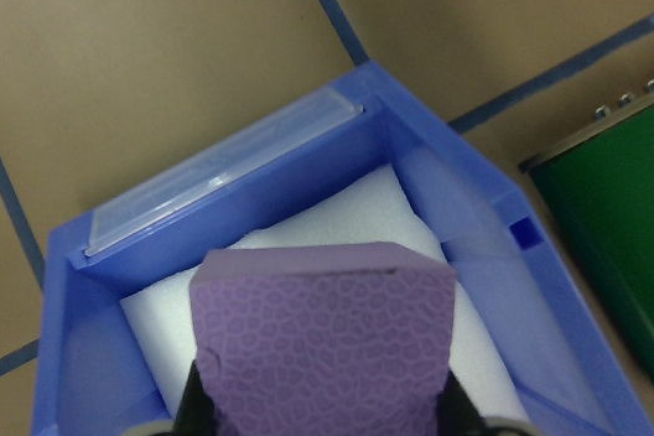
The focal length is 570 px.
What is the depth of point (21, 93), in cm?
42.2
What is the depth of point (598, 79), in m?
0.39
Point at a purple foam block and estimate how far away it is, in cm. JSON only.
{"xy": [325, 340], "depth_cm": 13.2}
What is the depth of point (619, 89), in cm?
38.2
